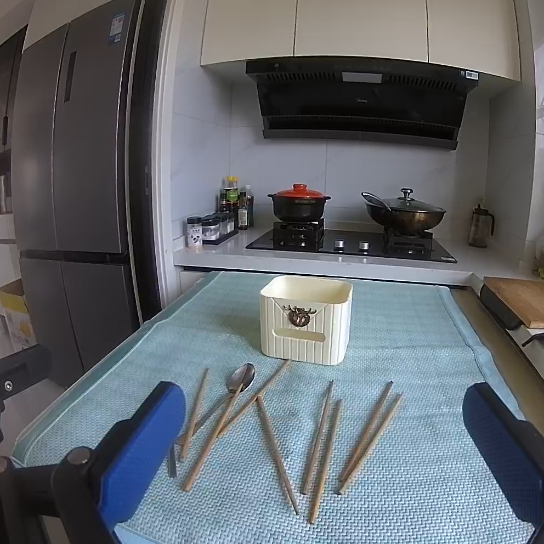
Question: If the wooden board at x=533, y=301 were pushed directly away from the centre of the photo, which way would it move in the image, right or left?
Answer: Right

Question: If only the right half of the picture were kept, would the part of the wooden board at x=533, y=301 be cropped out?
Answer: No

